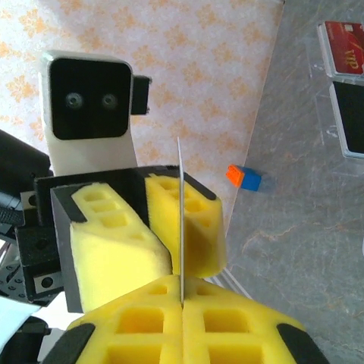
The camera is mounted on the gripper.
<question>Where along the depth axis is point 246,235, counting from the camera?</question>
<answer>0.624 m.</answer>
<question>Does the red card at 349,44 or point 179,61 sit farther from the camera?</question>
<answer>Point 179,61.</answer>
<question>Looking at this photo, what's the depth of point 270,217?</question>
<answer>0.547 m.</answer>
<question>Say the depth of point 202,231.</question>
<answer>0.111 m.</answer>
<question>Would you say point 359,52 is behind point 139,307, depth-wise, from the camera's view? (Y/N)</question>
<answer>Y.</answer>
<question>how far away is point 359,52 from the red card at 349,44</question>
<answer>0.015 m.</answer>
